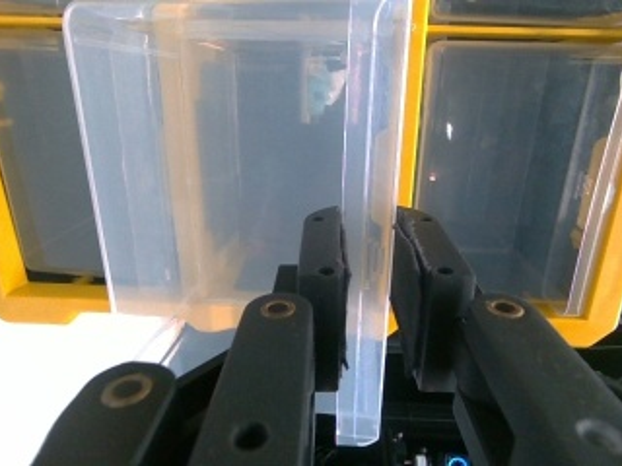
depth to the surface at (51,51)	178 mm
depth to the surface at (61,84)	183 mm
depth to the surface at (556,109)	177 mm
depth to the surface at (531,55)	170 mm
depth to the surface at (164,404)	56 mm
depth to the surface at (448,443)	1142 mm
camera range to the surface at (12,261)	210 mm
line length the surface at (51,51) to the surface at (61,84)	13 mm
